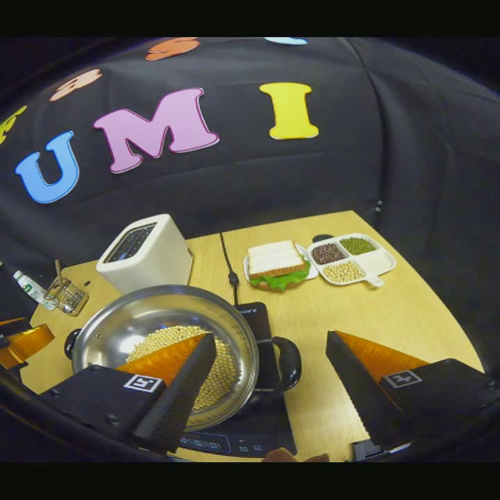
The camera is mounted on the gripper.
[request] Cutting a strip off one side of this photo to lose the sandwich but keep the white toaster, which side should I cut, left or right?
(a) right
(b) left
[reply] (a)
[request] Taking x to grow rightward, would the offset dx = x_centre - x_object for the white toaster be positive or negative?
(a) positive
(b) negative
[reply] (a)
